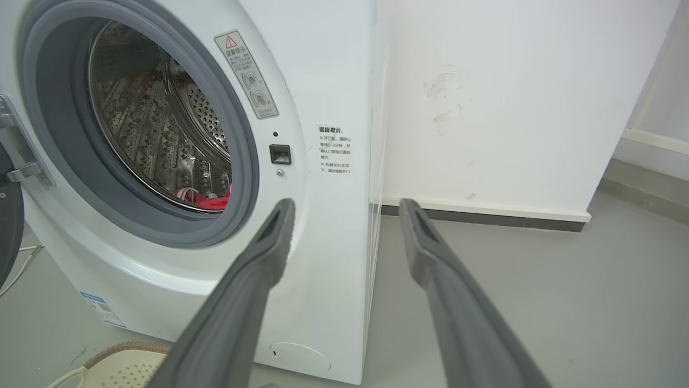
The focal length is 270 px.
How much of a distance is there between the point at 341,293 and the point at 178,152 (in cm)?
54.7

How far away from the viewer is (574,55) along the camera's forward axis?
2.076 feet

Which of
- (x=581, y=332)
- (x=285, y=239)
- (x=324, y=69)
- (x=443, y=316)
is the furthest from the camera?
(x=581, y=332)

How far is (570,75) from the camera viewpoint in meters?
0.655

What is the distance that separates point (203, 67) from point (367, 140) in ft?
0.581

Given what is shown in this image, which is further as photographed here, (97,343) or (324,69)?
(97,343)

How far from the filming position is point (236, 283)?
0.072 meters

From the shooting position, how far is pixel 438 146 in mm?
839

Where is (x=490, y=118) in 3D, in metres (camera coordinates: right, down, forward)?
(0.426, -0.209, 0.759)

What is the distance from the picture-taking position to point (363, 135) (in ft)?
0.795

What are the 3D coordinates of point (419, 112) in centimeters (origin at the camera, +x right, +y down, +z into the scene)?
(23.1, -23.7, 80.1)

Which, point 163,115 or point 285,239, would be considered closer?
point 285,239

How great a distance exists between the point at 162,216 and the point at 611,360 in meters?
0.939

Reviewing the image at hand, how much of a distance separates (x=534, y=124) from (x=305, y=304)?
0.776 meters

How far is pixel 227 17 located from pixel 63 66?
30.2 centimetres

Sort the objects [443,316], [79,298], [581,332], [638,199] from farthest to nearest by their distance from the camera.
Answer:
[638,199] → [79,298] → [581,332] → [443,316]

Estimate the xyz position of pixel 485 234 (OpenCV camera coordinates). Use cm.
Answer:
(48.2, 14.7, 88.8)

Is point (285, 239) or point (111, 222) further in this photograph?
point (111, 222)

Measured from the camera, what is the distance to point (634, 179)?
41.98 inches

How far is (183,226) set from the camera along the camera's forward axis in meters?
0.428

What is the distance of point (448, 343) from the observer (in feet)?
0.220

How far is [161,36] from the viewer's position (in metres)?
0.247

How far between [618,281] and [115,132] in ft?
4.290
